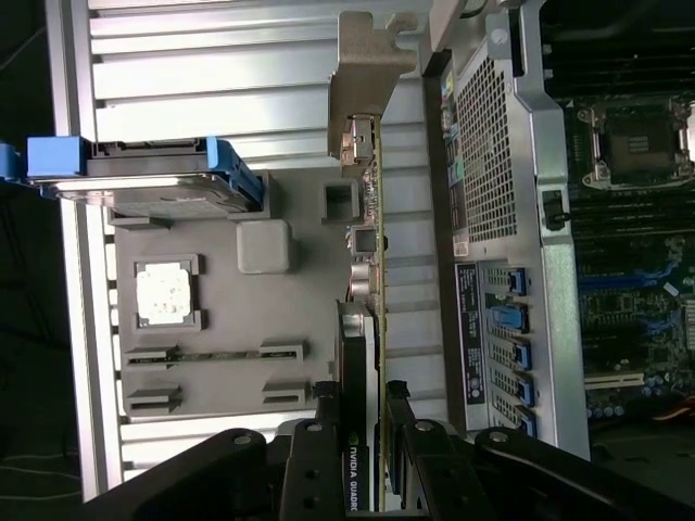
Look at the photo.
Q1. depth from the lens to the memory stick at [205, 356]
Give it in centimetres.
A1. 35.5

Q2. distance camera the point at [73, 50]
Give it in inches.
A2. 14.8

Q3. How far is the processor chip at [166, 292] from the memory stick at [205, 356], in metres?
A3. 0.062

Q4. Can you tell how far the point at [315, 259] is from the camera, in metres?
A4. 0.371

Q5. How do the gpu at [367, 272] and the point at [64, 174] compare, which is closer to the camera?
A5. gpu at [367, 272]

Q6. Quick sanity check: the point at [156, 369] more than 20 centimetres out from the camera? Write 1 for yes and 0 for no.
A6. 1

